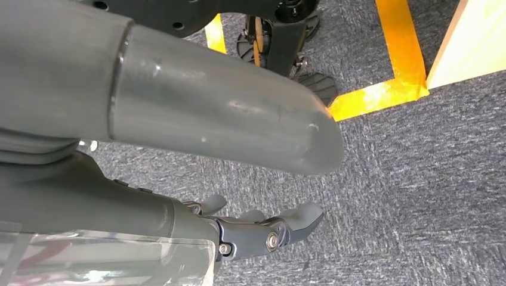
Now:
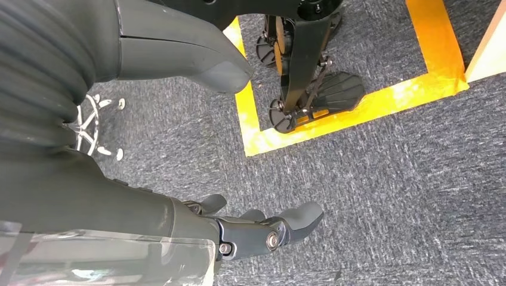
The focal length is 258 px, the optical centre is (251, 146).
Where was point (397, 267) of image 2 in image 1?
[359, 257]
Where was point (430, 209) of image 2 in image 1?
[391, 204]
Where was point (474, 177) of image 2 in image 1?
[429, 176]
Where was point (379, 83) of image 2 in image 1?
[351, 85]
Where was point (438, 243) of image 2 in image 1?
[397, 235]
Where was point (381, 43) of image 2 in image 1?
[354, 48]
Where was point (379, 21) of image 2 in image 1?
[353, 27]
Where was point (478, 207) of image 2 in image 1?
[431, 203]
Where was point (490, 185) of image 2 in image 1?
[442, 183]
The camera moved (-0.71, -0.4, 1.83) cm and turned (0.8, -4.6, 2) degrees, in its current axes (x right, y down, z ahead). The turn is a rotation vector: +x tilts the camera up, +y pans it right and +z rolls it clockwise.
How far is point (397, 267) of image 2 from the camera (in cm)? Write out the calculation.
Same point in image 1: (359, 257)
Lens distortion: small
Corrected for the turn = (359, 257) rotated by (-0.8, 4.6, -2) degrees = (389, 261)
Disparity in x = 389 - 397 = -8 px, too small to triangulate
Depth by eye ≈ 54.5 cm
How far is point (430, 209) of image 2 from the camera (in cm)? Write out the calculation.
Same point in image 1: (391, 204)
Lens distortion: small
Corrected for the turn = (391, 204) rotated by (-0.8, 4.6, -2) degrees = (422, 205)
Disparity in x = 422 - 430 = -8 px, too small to triangulate
Depth by eye ≈ 52.7 cm
